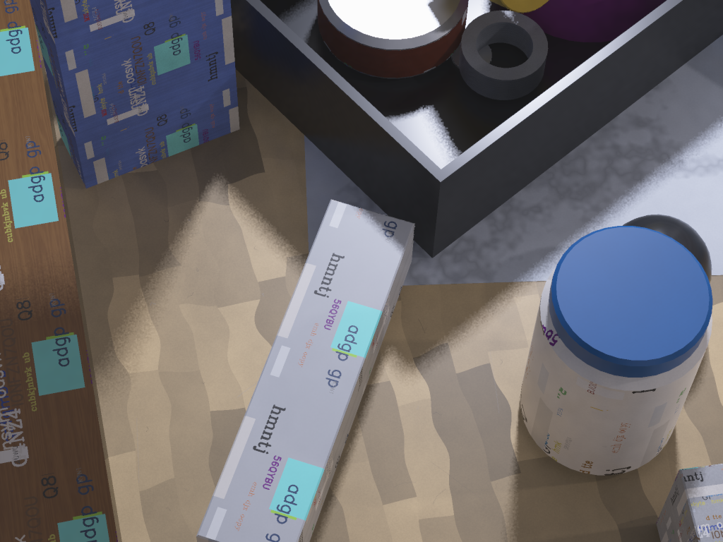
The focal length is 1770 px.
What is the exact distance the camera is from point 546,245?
0.951m

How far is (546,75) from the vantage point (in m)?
1.003

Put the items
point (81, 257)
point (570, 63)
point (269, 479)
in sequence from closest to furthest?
point (269, 479), point (81, 257), point (570, 63)

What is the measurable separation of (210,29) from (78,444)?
73.2 centimetres

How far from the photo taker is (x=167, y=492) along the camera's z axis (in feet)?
2.874

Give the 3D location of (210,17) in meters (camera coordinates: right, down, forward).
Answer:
(-0.076, -0.128, 0.889)

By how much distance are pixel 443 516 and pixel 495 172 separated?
0.599 feet

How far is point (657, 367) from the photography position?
30.91 inches

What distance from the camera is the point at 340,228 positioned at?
907 millimetres

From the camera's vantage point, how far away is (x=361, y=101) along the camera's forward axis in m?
0.904

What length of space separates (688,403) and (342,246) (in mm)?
194

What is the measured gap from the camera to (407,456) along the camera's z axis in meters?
0.888

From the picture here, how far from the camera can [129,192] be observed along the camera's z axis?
963 millimetres

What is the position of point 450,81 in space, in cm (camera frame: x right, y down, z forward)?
(5.0, -10.7, 100.0)

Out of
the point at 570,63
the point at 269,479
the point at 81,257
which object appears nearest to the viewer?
the point at 269,479

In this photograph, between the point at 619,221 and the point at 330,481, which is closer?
the point at 330,481

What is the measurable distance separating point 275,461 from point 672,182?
0.285 metres

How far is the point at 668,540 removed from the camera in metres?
0.851

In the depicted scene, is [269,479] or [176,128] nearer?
[269,479]

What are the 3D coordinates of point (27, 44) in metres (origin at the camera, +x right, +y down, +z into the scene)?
(-0.334, -0.227, 1.771)

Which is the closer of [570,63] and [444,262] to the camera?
[444,262]

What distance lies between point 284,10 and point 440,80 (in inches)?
3.99

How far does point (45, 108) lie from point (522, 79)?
854 mm
